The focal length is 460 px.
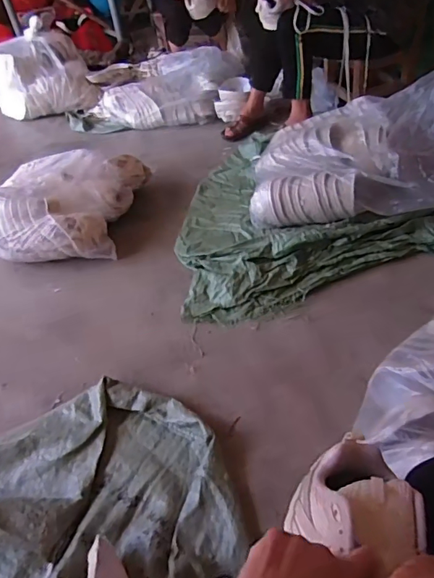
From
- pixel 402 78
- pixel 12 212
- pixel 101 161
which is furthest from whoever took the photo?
pixel 402 78

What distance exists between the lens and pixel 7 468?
3.253 ft

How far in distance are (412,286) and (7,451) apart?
104.6 centimetres

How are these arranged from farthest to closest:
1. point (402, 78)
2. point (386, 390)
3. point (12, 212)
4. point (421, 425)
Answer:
point (402, 78)
point (12, 212)
point (386, 390)
point (421, 425)

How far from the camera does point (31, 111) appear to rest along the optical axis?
7.410ft

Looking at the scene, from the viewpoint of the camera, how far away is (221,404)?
1.023 metres

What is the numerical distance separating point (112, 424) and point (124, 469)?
10.3 centimetres

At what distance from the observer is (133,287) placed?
129.7cm

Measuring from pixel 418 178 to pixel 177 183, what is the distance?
0.919m

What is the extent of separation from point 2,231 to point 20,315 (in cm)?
25.7

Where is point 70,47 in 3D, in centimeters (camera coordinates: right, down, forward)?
(-77.6, -127.4, 234.3)

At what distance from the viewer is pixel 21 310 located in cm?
128.9

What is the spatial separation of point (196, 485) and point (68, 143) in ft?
5.173

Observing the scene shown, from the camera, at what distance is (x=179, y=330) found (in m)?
1.183

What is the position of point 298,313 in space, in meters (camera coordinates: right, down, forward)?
(0.212, 0.059, 1.191)

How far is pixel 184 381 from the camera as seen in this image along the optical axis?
1082mm

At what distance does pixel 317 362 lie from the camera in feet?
3.498

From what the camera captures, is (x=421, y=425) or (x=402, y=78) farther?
(x=402, y=78)

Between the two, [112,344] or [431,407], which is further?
[112,344]

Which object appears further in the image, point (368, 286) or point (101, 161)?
point (101, 161)

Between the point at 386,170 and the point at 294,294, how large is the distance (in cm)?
48.3

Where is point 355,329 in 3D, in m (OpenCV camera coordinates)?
(0.349, 0.099, 1.162)

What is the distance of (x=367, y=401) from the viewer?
3.231 ft
